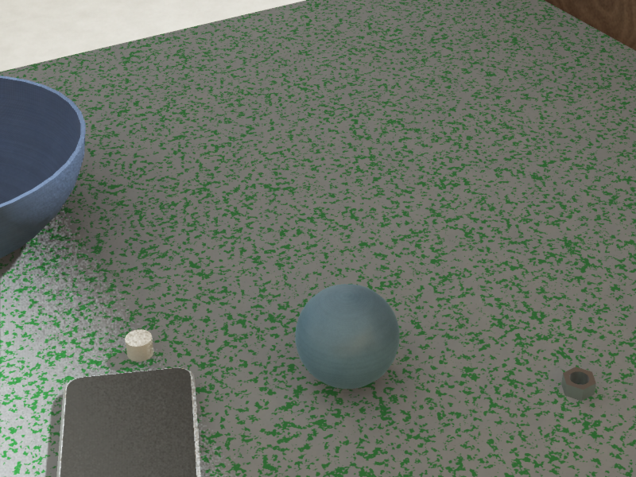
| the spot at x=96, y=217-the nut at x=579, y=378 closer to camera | The nut at x=579, y=378. |
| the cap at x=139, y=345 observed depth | 642 millimeters. |
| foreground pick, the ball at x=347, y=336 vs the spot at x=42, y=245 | The ball at x=347, y=336. |
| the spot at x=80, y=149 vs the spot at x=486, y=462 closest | The spot at x=486, y=462. |
